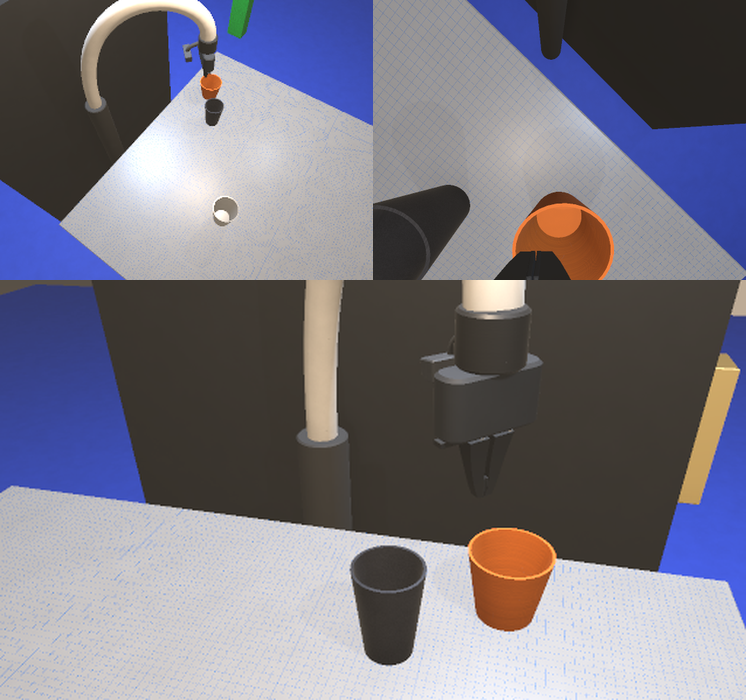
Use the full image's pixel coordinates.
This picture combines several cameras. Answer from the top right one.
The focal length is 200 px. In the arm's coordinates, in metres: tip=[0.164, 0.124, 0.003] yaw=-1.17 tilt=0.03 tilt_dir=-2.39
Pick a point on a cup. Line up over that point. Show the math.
Cup: at (568, 238)
Where the gripper would land: (542, 207)
Gap right in the picture ≈ 0.030 m
Gap up in the picture ≈ -0.062 m
Picture right, in the arm's axes = (cos(yaw), sin(yaw)) = (cos(-1.17), sin(-1.17)) = (0.390, -0.921)
Picture up, in the arm's axes = (-sin(yaw), cos(yaw)) = (0.921, 0.390)
Move = gap right · picture right + gap up · picture up = 0.030 · (0.390, -0.921) + (-0.062) · (0.921, 0.390) = (-0.045, -0.052) m
Target = tip + move = (0.164, 0.124) + (-0.045, -0.052) = (0.119, 0.072) m
Length of the move = √((-0.045)² + (-0.052)²) = 0.069 m
Lined up before the move (within 0.02 m)? 0.069 ≥ 0.02, so no
